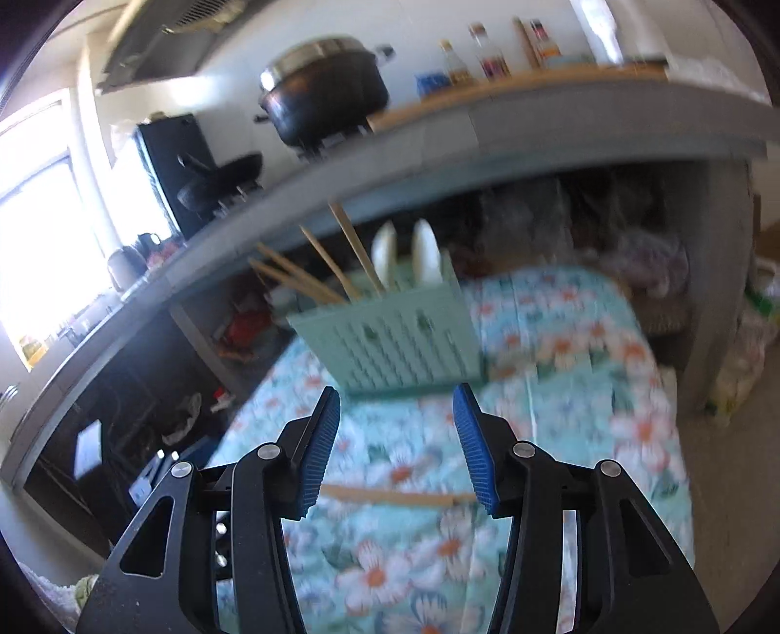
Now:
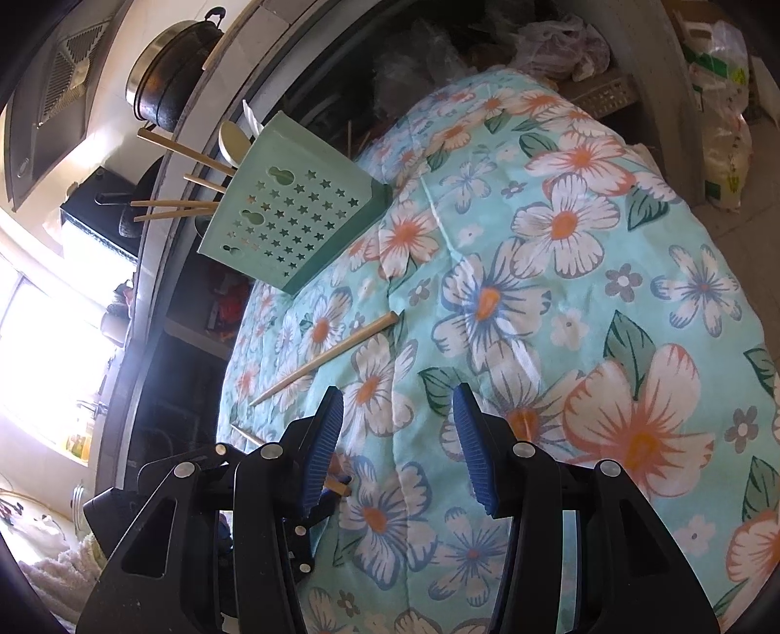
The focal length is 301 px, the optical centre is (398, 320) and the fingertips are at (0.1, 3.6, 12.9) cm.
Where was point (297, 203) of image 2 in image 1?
[418, 346]
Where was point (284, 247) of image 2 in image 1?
[378, 369]
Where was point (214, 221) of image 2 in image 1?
[328, 313]
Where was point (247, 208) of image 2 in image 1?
[370, 324]
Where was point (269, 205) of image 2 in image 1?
[393, 333]
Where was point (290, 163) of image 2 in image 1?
[439, 317]
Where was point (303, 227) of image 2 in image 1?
[407, 366]
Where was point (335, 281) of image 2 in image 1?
[428, 439]
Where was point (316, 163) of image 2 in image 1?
[457, 327]
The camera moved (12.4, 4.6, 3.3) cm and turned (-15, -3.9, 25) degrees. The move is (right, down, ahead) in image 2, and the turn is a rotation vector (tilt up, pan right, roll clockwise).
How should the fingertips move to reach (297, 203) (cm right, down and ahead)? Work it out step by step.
Match in image 1: (418, 346)
Lens distortion: too large to triangulate
Estimated depth ~ 24.9 cm
Right of the camera ~ -9.3 cm
Down from the camera ~ -10.8 cm
Offset = (right, down, depth) - fingertips = (-9.3, -10.8, 24.9) - (0.1, 3.6, 12.9) = (-9.4, -14.4, 12.0) cm
Would the fingertips close on that exact spot? no
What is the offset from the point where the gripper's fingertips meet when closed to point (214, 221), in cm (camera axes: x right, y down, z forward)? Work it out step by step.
Match in image 1: (328, 313)
Lens distortion: too large to triangulate
Estimated depth ~ 24.8 cm
Right of the camera ~ -18.4 cm
Down from the camera ~ -9.9 cm
Offset = (right, down, depth) - fingertips = (-18.4, -9.9, 24.8) - (0.1, 3.6, 12.9) = (-18.5, -13.5, 11.9) cm
Would the fingertips close on that exact spot? no
